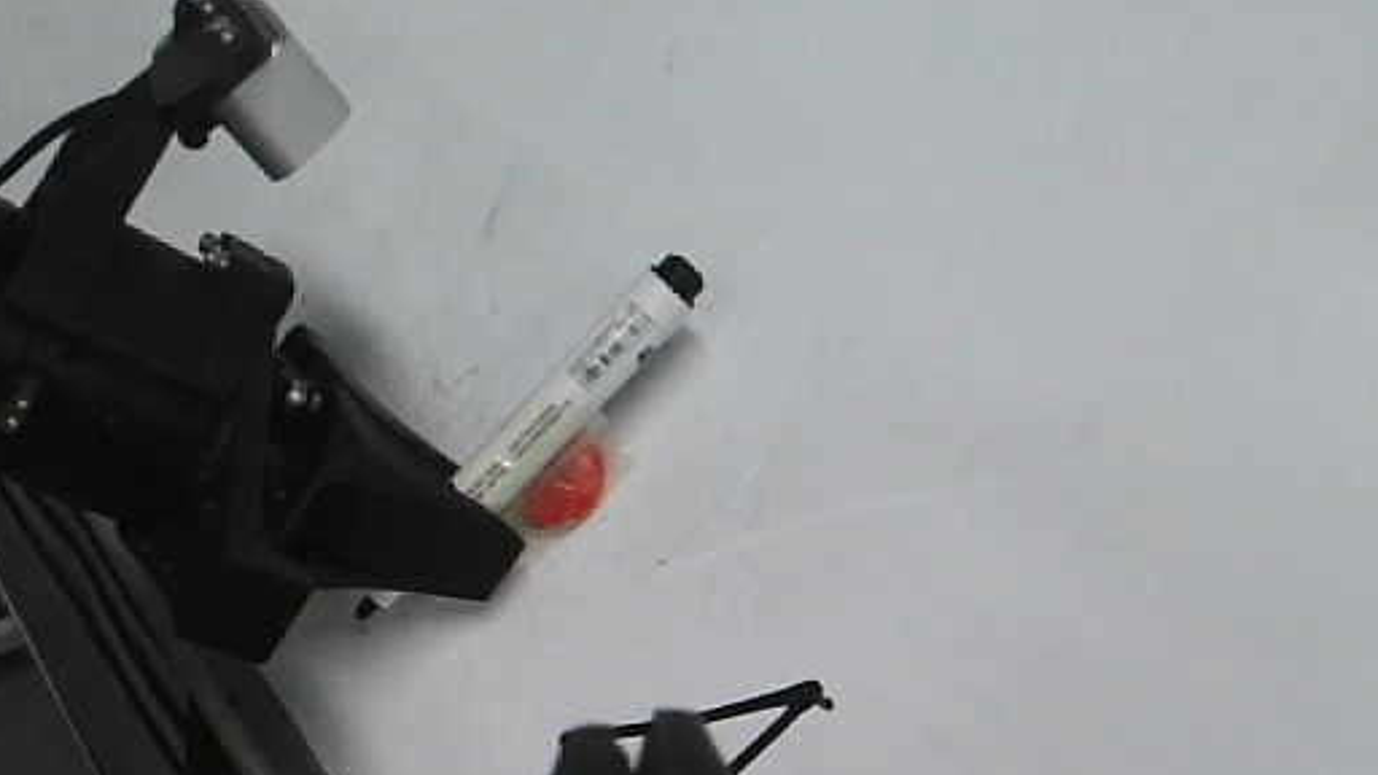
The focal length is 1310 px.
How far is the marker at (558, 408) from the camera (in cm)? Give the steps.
Actual span ≈ 8.1 cm
Endpoints: (475, 498), (691, 266)
Apparent span = √((691 − 475)² + (498 − 266)²) = 317 px
Depth = focal length × actual span / apparent span = 1310 × 8.1 / 317 = 33.5 cm
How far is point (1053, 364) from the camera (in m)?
0.297
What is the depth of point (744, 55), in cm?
36.7
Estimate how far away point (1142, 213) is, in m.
0.299
